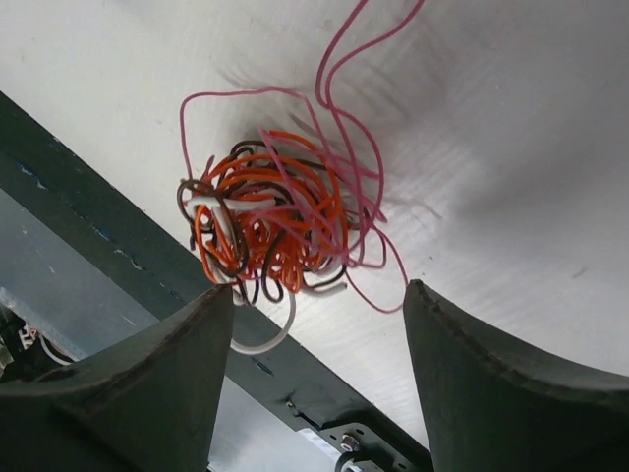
Prompt: What's the 3D distance the surface at (1, 285) to the surface at (422, 294)? Answer in cm. Return JSON.
Response: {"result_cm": 68.1}

Prompt: Camera distance of the surface at (500, 299)? Answer in cm. Return JSON.
Response: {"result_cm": 16.4}

Prompt: I want to know how far the surface at (422, 294) is from the camera. Answer in cm. Return JSON.
Response: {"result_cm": 12.5}

Prompt: Say how far the surface at (500, 299) is from the surface at (459, 177). Answer in cm. Return JSON.
Response: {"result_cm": 5.6}

Prompt: Where along the depth axis is the surface at (315, 356), counting from the camera? Answer in cm. Return JSON.
Response: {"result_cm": 26.8}

Prompt: between the surface at (1, 285) and the surface at (225, 311) which is further from camera
Return JSON.
Response: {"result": "surface at (1, 285)"}

